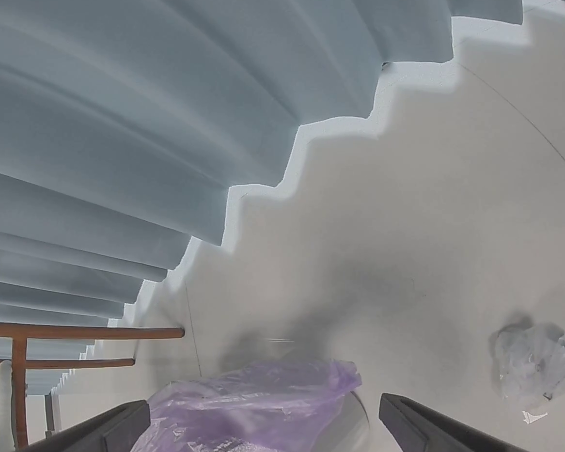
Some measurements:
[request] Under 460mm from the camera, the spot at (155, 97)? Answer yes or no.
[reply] yes
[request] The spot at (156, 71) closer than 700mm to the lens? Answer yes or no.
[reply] yes
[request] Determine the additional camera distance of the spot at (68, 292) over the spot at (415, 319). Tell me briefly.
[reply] Along the optical axis, the spot at (68, 292) is offset behind the spot at (415, 319) by 251mm.
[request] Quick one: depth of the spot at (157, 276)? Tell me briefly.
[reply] From the viewpoint of this photo, the spot at (157, 276) is 632mm away.
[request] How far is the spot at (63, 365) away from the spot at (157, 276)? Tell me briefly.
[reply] The spot at (157, 276) lies at a distance from the spot at (63, 365) of about 429mm.
